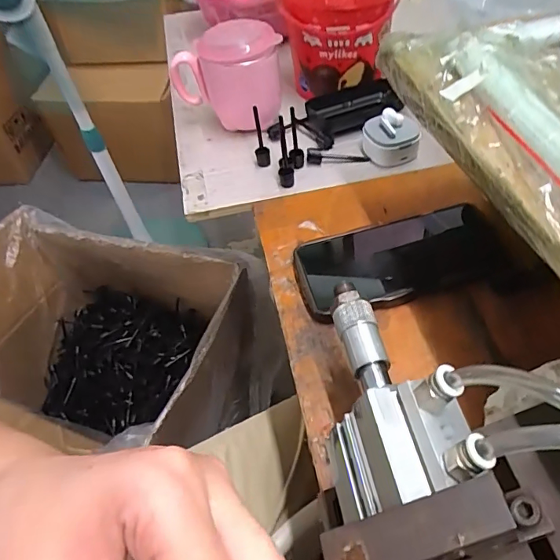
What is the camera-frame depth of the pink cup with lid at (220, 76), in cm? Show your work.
Edges: (169, 78), (280, 79)
Actual size parallel to the image plane ≈ 11.8 cm
Size in the image = √((280 − 169)² + (79 − 78)²) = 111 px
Focal length ≈ 460 px
Distance from the camera = focal length × actual size / size in the image = 460 × 11.8 / 111 = 48.9 cm
